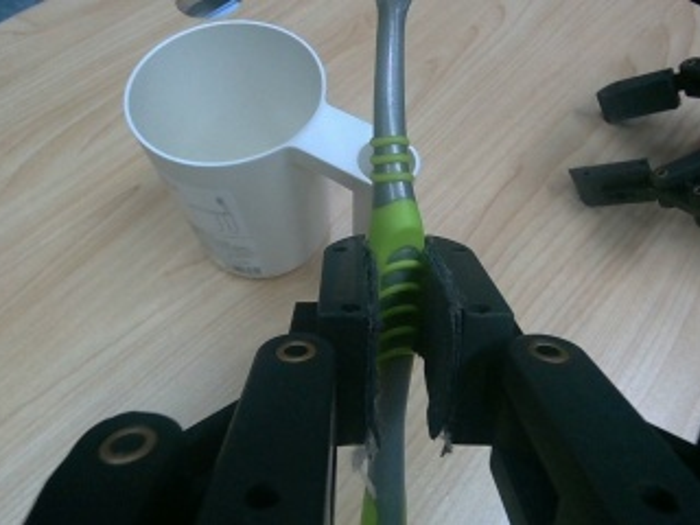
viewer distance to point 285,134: 23 cm
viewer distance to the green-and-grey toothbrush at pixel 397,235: 10 cm
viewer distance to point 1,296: 24 cm
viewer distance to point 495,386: 8 cm
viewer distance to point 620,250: 26 cm
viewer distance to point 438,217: 27 cm
